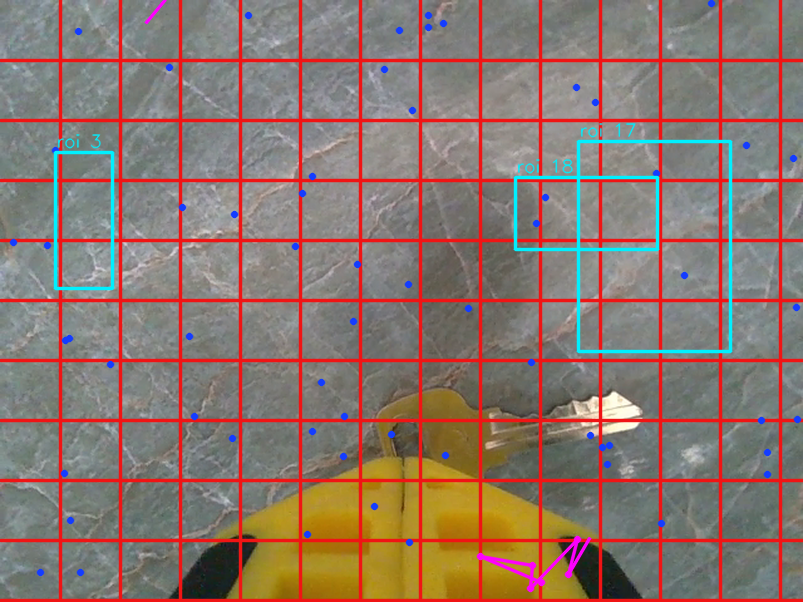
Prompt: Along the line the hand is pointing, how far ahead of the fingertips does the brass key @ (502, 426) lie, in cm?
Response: 1.0 cm forward.

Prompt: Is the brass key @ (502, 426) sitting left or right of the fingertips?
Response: From what I can see, right.

